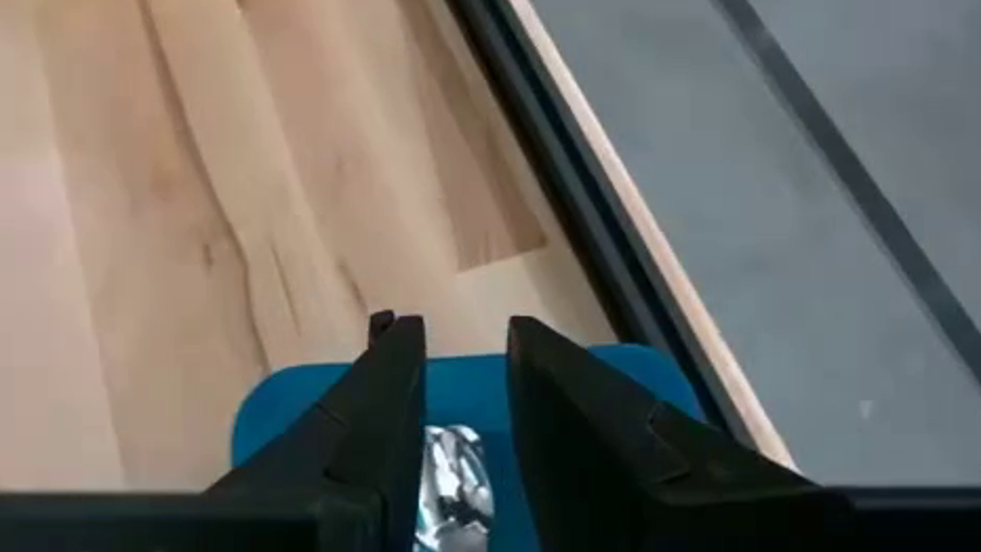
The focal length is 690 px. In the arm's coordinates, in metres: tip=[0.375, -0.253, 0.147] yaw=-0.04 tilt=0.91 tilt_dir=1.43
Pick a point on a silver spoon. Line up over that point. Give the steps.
Silver spoon: pixel (453, 525)
Spot straight below the gripper: (394, 506)
Offset right in the picture ≈ 0.017 m
Offset up in the picture ≈ -0.007 m
Picture right, in the arm's axes = (cos(yaw), sin(yaw)) = (cos(-0.04), sin(-0.04)) = (0.999, -0.040)
Picture up, in the arm's axes = (-sin(yaw), cos(yaw)) = (0.040, 0.999)
Move = offset right · picture right + offset up · picture up = 0.017 · (0.999, -0.040) + (-0.007) · (0.040, 0.999) = (0.017, -0.008) m
New position = tip + move = (0.375, -0.253) + (0.017, -0.008) = (0.392, -0.261) m
Distance to move = √(0.017² + (-0.008)²) = 0.019 m
Lined up already (within 0.02 m)? 0.019 < 0.02, so yes
